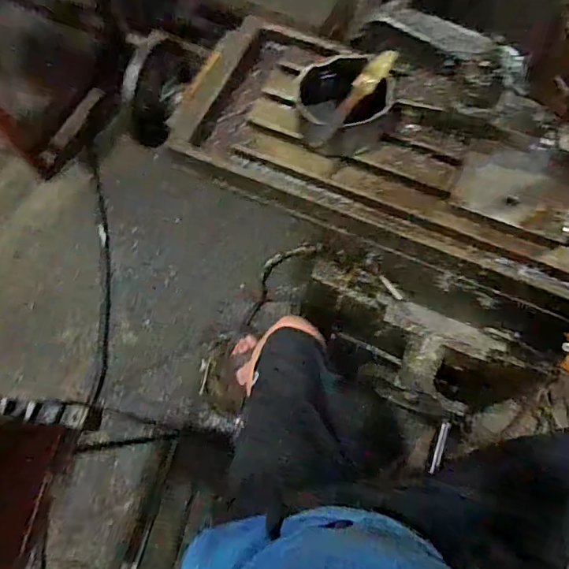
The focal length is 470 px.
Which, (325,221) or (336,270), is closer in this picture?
(325,221)

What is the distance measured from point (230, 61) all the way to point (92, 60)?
4.330 ft

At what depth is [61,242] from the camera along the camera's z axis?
1.476 meters

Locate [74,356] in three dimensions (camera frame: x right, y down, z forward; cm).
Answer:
(-62.5, 21.5, 139.5)

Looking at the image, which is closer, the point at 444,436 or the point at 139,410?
the point at 444,436

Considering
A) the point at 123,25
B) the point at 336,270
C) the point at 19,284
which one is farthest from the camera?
the point at 123,25

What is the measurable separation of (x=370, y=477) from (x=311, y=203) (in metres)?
0.377

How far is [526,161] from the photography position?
1.783 feet

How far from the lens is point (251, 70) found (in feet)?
2.054

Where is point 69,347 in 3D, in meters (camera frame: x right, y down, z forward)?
(-0.643, 0.190, 1.403)

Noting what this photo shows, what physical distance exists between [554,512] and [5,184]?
167.8 cm

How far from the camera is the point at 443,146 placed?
564 mm

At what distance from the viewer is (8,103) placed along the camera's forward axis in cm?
152.1

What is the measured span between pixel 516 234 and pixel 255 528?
0.446 meters

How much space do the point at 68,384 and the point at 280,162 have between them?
1.083 metres

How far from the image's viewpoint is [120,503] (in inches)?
49.36

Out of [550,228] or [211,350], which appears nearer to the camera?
[550,228]

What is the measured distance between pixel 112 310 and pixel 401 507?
3.483ft

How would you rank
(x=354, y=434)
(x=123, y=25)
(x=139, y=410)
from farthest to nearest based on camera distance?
(x=123, y=25)
(x=139, y=410)
(x=354, y=434)

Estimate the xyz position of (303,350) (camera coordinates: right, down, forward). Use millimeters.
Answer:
(27, 97, 692)

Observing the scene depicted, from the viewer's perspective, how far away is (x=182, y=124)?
596mm

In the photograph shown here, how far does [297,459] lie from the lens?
0.619m

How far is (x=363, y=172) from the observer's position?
574 mm
